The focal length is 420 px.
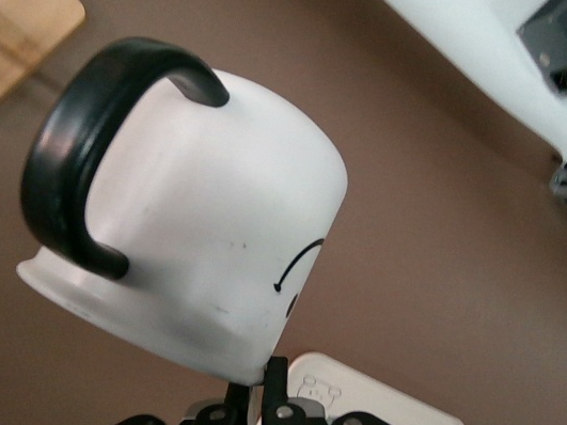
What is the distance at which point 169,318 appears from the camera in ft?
0.342

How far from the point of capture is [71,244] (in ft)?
0.276

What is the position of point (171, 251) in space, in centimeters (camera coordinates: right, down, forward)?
(-2.9, 1.0, 10.5)

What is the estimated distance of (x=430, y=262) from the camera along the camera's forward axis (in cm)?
56.2

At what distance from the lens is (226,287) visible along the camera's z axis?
0.112 meters

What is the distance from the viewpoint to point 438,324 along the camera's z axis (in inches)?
22.65

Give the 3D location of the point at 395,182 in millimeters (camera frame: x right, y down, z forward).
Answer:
(146, -39, 539)

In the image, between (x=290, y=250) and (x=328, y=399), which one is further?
(x=328, y=399)

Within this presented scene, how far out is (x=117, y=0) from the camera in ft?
1.454

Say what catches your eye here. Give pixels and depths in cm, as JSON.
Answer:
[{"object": "tray", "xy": [403, 413], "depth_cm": 57.3}, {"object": "cup", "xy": [210, 244], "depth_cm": 11.0}]

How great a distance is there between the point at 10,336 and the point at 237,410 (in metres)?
0.439

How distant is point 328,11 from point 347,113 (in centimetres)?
12.2

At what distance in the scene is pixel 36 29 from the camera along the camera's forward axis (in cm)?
42.3

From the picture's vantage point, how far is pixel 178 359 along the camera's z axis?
0.107m

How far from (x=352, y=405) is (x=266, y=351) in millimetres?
490

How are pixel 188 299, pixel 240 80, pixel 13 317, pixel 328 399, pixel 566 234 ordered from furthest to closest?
1. pixel 566 234
2. pixel 328 399
3. pixel 13 317
4. pixel 240 80
5. pixel 188 299

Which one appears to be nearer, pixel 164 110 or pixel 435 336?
pixel 164 110

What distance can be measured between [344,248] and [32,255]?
36.0cm
